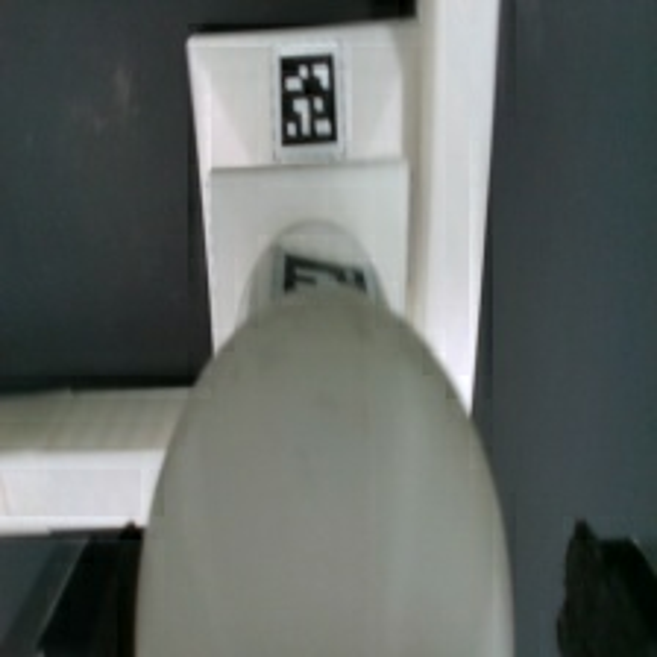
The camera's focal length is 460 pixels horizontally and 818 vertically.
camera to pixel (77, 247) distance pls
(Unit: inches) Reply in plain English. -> About 7.9 inches.
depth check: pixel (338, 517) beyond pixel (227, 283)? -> no
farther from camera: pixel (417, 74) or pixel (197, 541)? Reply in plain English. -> Pixel (417, 74) is more distant.
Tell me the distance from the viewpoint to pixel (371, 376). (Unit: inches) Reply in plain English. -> The depth is 3.0 inches.
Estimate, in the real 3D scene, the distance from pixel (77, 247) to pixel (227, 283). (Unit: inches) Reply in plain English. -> Straight line: 4.0 inches.
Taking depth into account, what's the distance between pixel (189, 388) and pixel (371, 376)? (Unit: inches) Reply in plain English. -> Just about 6.3 inches.
